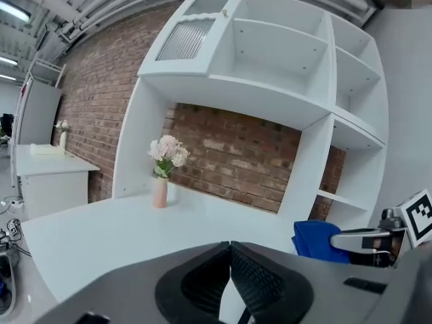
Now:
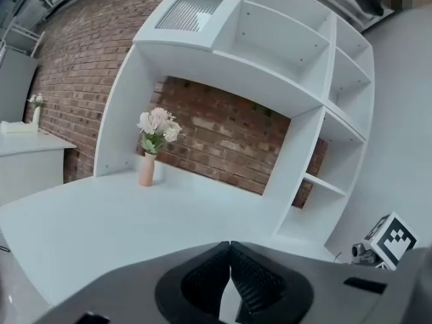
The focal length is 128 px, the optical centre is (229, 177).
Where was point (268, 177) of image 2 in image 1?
[283, 194]
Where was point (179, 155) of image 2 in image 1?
[193, 176]
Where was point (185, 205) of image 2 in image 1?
[196, 226]
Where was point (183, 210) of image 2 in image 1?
[192, 232]
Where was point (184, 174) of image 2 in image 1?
[198, 195]
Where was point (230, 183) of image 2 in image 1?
[243, 202]
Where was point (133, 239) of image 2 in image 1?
[139, 259]
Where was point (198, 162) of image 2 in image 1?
[211, 182]
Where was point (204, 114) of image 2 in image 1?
[214, 135]
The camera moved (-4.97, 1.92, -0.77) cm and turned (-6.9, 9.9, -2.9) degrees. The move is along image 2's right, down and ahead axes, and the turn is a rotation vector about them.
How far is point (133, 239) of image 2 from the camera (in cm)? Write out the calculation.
Match in image 1: (139, 259)
Lens distortion: too large to triangulate
Depth by eye ~ 22.0 cm
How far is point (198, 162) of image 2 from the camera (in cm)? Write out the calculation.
Match in image 1: (211, 182)
Lens distortion: small
Corrected for the turn = (211, 182) rotated by (6.9, -9.9, 2.9) degrees = (188, 165)
Parallax in x = 188 - 198 = -10 px
Pixels from centre = 188 - 229 = -41 px
Depth = (focal length * move right - pixels from centre * move ahead) / parallax = (128 * (-4.97) - (-41) * (-0.77)) / (-10) = (-636.16 - 31.57) / (-10) = -667.73 / (-10) = 66.8 cm
